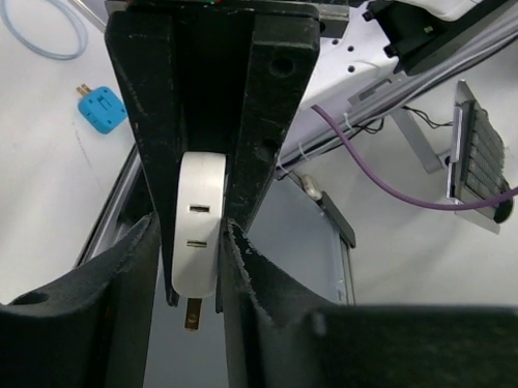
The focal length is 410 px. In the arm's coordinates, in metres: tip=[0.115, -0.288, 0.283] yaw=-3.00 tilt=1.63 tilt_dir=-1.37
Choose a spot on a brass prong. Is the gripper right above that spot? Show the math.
Brass prong: at (192, 322)
Spot straight below the gripper: (189, 225)
Gap right in the image ≈ 0.030 m
Gap up in the image ≈ -0.016 m
Image right, in the arm's axes = (cos(yaw), sin(yaw)) = (cos(-3.00), sin(-3.00)) = (-0.990, -0.141)
Image up, in the arm's axes = (-sin(yaw), cos(yaw)) = (0.141, -0.990)
Move = gap right × image right + gap up × image up = 0.030 × (-0.990, -0.141) + (-0.016) × (0.141, -0.990) = (-0.032, 0.012) m
Target = tip + move = (0.115, -0.288) + (-0.032, 0.012) = (0.083, -0.276) m
Distance to move = √((-0.032)² + 0.012²) = 0.034 m
Lined up (within 0.02 m)? 0.034 ≥ 0.02, so no
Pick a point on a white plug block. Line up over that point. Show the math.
White plug block: at (201, 189)
Spot straight below the gripper: (189, 225)
Gap right in the image ≈ -0.004 m
Gap up in the image ≈ 0.009 m
Image right, in the arm's axes = (cos(yaw), sin(yaw)) = (cos(-3.00), sin(-3.00)) = (-0.990, -0.141)
Image up, in the arm's axes = (-sin(yaw), cos(yaw)) = (0.141, -0.990)
Move = gap right × image right + gap up × image up = -0.004 × (-0.990, -0.141) + 0.009 × (0.141, -0.990) = (0.005, -0.008) m
Target = tip + move = (0.115, -0.288) + (0.005, -0.008) = (0.120, -0.296) m
Distance to move = √(0.005² + (-0.008)²) = 0.009 m
Lined up before the move (within 0.02 m)? 0.009 < 0.02, so yes
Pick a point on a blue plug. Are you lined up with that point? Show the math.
Blue plug: at (99, 107)
Spot straight below the gripper: (189, 225)
Gap right in the image ≈ 0.035 m (measured parallel to the ground, though from here the point appears left of the landing spot)
Gap up in the image ≈ 0.355 m
Image right, in the arm's axes = (cos(yaw), sin(yaw)) = (cos(-3.00), sin(-3.00)) = (-0.990, -0.141)
Image up, in the arm's axes = (-sin(yaw), cos(yaw)) = (0.141, -0.990)
Move = gap right × image right + gap up × image up = 0.035 × (-0.990, -0.141) + 0.355 × (0.141, -0.990) = (0.015, -0.356) m
Target = tip + move = (0.115, -0.288) + (0.015, -0.356) = (0.130, -0.644) m
Distance to move = √(0.015² + (-0.356)²) = 0.356 m
Lined up (within 0.02 m)? 0.356 ≥ 0.02, so no
